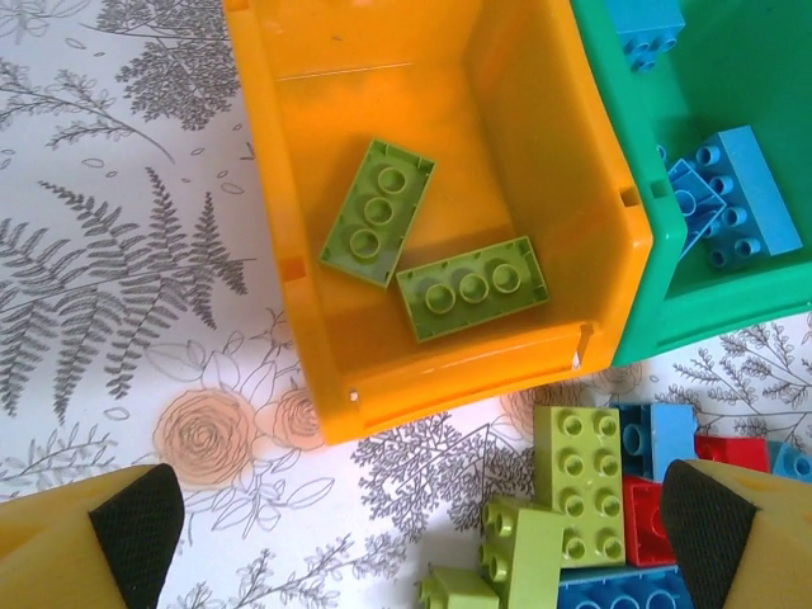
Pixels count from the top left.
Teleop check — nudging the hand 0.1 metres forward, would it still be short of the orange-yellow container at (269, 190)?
No
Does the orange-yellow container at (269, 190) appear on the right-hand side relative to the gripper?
No
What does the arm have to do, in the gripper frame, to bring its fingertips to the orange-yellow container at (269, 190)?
0.043 metres to the left, 0.039 metres up, 0.076 metres forward
